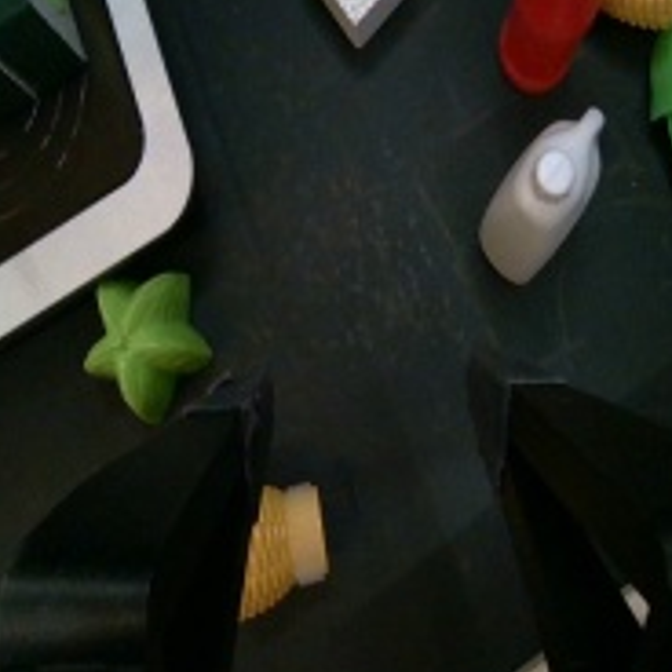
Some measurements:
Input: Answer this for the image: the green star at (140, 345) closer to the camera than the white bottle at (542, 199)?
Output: No.
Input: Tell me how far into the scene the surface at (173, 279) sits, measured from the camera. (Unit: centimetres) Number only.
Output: 22.9
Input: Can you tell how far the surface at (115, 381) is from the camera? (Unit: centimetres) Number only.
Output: 25.0
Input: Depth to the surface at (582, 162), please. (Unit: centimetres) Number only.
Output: 17.2
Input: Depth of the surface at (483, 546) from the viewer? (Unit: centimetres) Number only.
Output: 23.0
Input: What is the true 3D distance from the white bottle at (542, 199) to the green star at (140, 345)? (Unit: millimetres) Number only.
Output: 147
